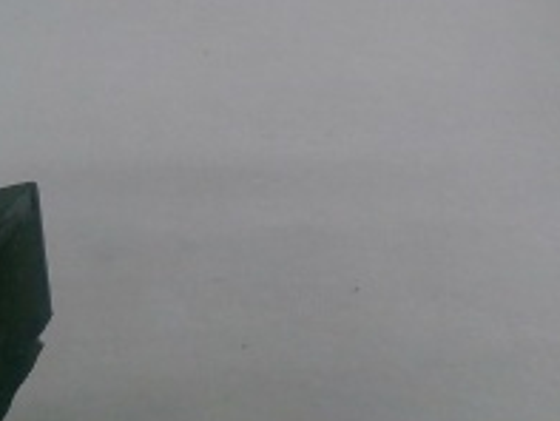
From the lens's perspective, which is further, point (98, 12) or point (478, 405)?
point (98, 12)

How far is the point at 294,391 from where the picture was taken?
0.425ft

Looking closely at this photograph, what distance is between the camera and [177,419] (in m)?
0.12

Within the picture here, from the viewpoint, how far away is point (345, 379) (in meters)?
0.13

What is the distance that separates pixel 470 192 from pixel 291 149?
0.05 metres

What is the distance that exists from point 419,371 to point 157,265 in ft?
0.21

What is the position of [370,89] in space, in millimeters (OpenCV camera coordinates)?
(28, -38, 194)

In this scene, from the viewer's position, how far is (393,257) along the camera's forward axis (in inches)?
6.09

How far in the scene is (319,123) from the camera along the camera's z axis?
0.18 meters

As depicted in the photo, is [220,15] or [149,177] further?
[220,15]

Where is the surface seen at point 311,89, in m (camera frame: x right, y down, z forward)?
(0.009, -0.037, 0.191)

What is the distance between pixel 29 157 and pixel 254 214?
0.200 feet

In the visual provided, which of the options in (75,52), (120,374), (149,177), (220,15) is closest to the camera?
(120,374)

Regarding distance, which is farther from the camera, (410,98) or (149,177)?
(410,98)

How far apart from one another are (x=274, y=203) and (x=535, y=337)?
70 mm

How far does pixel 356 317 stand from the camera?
143 mm

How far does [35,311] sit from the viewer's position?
0.279 feet

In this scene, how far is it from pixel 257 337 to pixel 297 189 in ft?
0.15

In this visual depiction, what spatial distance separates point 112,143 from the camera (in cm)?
16.6

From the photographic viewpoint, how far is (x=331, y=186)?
0.547 feet

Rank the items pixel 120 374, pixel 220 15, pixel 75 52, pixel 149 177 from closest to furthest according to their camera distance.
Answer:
pixel 120 374, pixel 149 177, pixel 75 52, pixel 220 15

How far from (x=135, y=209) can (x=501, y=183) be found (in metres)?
0.10

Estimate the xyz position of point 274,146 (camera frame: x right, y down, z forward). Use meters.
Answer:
(-0.002, -0.018, 0.173)
